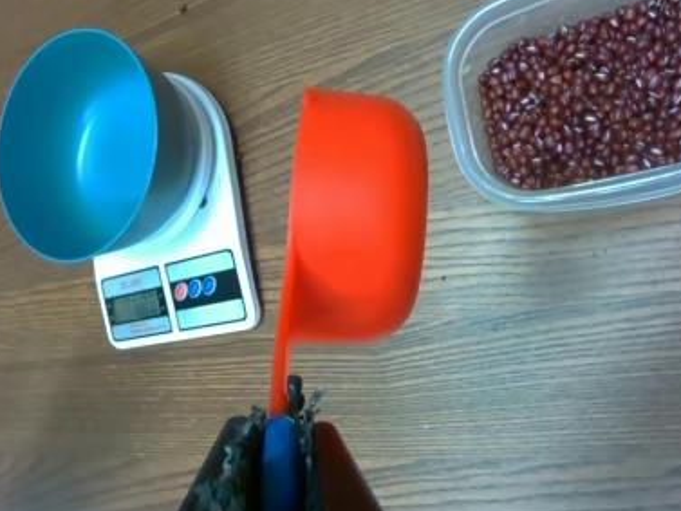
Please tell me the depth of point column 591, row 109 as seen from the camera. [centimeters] ~31.7cm.
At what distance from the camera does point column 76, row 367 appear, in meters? ~0.535m.
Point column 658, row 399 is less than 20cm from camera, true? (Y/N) N.
